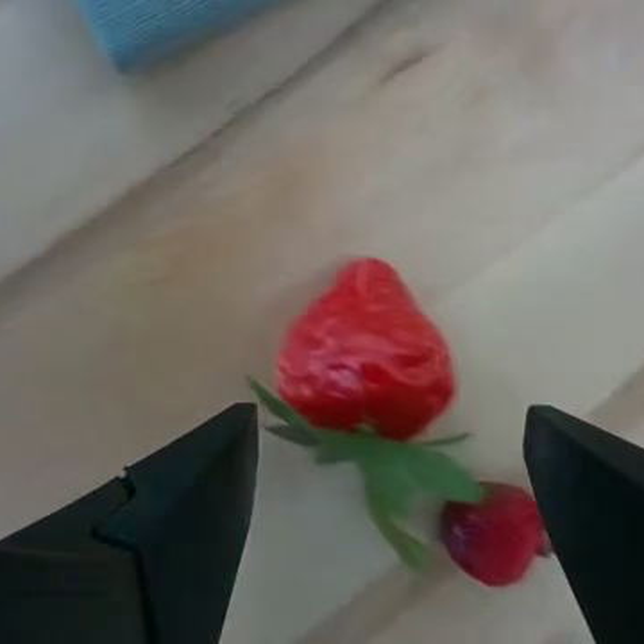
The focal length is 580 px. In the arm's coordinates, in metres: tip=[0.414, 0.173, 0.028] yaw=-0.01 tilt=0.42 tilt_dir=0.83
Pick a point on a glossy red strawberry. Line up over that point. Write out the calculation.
Glossy red strawberry: at (365, 351)
Spot straight below the gripper: (394, 428)
Gap right in the picture ≈ -0.009 m
Gap up in the picture ≈ 0.016 m
Picture right, in the arm's axes = (cos(yaw), sin(yaw)) = (cos(-0.01), sin(-0.01)) = (1.000, -0.010)
Picture up, in the arm's axes = (-sin(yaw), cos(yaw)) = (0.010, 1.000)
Move = gap right × picture right + gap up × picture up = -0.009 × (1.000, -0.010) + 0.016 × (0.010, 1.000) = (-0.009, 0.016) m
New position = tip + move = (0.414, 0.173) + (-0.009, 0.016) = (0.405, 0.189) m
Distance to move = √((-0.009)² + 0.016²) = 0.018 m
Lined up before moving (within 0.02 m)? 0.018 < 0.02, so yes
